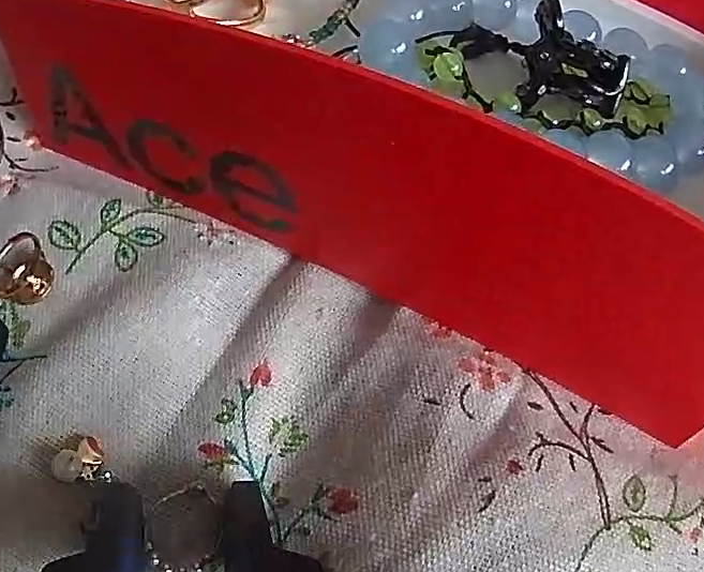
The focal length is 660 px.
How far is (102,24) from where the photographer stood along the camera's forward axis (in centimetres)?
11.6

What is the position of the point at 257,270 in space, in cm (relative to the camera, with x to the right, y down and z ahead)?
(-2.1, -0.4, 14.8)

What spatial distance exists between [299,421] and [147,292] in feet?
0.145

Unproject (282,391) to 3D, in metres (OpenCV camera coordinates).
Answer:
(-0.014, 0.022, 0.133)

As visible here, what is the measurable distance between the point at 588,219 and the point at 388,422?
0.056m

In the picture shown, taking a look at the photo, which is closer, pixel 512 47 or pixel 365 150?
pixel 365 150

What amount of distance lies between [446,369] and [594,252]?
43 millimetres

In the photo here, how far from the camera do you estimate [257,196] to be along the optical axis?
0.140m

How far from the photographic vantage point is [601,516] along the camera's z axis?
118 mm

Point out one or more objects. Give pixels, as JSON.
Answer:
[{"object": "thin silver ring", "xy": [185, 533]}, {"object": "blue bead bracelet", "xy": [559, 73]}, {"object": "gold ring", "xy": [19, 270]}]

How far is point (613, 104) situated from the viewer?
0.401ft

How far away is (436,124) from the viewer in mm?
102

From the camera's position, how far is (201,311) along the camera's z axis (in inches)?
5.51

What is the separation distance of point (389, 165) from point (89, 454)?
0.260ft

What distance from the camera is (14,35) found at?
13.0 centimetres

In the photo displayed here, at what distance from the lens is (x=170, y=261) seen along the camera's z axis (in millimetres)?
145

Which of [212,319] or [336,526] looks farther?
[212,319]

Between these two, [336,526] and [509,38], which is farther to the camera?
[509,38]
